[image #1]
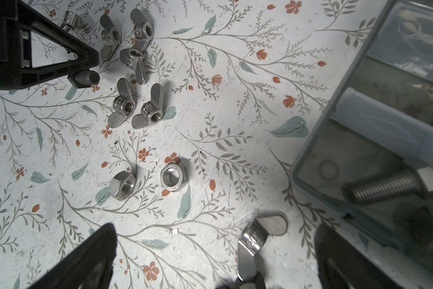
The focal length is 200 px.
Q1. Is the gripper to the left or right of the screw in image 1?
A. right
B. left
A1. B

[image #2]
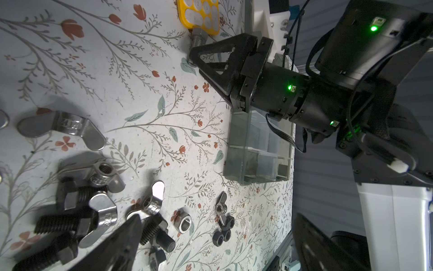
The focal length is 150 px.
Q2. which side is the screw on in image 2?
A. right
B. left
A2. B

